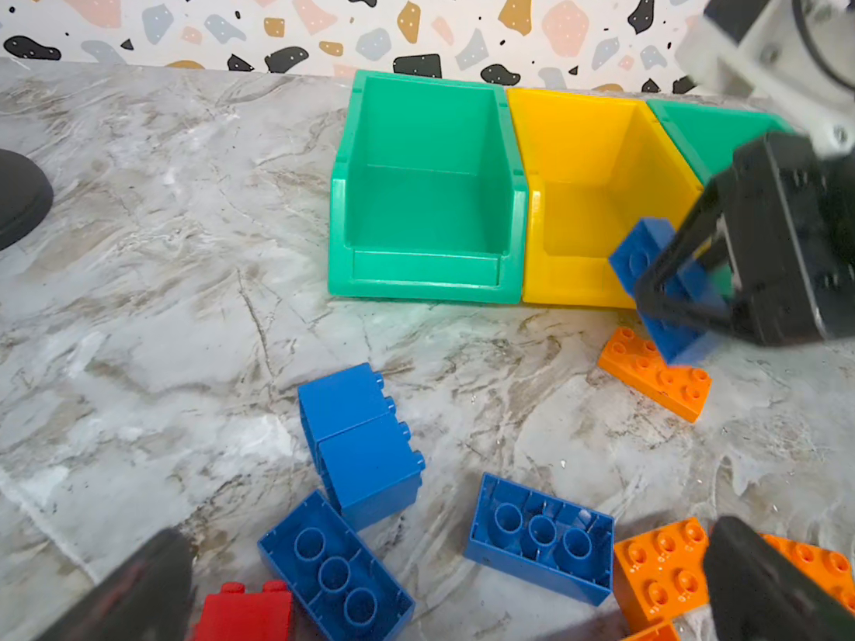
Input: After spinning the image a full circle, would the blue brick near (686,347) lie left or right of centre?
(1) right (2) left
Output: (1) right
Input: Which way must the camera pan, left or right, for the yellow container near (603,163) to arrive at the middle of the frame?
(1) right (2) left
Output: (1) right
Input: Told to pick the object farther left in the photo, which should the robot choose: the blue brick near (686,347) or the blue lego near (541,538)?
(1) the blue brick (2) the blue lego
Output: (2) the blue lego
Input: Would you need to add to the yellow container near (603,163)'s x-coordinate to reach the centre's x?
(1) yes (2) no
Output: (2) no
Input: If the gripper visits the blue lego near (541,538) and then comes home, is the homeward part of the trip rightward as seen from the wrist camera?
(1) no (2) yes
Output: (1) no
